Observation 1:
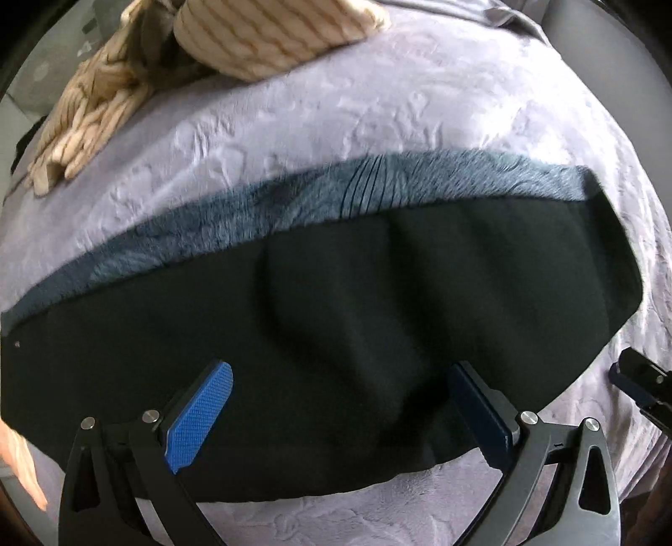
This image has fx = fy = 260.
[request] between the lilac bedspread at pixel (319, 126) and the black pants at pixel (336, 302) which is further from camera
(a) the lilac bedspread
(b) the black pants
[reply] (a) the lilac bedspread
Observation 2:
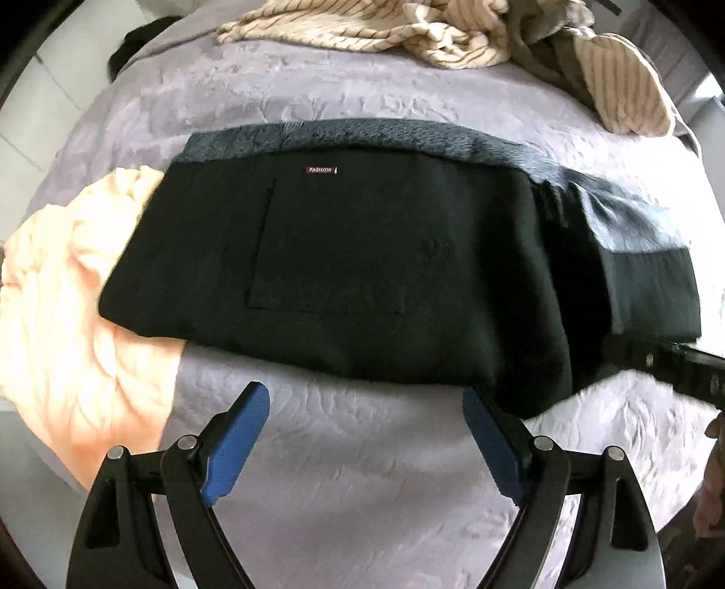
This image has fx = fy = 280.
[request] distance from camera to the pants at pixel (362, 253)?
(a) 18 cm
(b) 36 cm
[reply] (a) 18 cm
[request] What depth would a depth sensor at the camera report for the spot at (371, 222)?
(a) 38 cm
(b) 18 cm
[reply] (b) 18 cm
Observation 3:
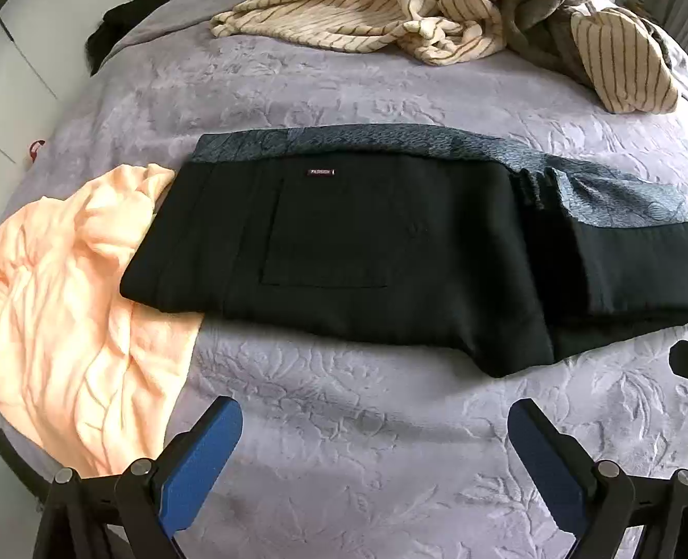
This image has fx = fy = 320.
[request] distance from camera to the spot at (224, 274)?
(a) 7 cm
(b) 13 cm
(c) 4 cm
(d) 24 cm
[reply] (d) 24 cm
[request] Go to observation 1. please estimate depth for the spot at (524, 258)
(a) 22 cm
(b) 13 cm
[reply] (b) 13 cm
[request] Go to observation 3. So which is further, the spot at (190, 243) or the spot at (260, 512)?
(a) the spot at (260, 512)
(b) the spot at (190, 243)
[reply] (b) the spot at (190, 243)
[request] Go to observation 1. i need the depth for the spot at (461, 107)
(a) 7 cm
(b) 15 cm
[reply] (b) 15 cm
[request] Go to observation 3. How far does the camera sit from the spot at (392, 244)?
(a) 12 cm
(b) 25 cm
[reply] (b) 25 cm
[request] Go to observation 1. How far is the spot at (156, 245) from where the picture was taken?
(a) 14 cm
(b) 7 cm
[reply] (a) 14 cm
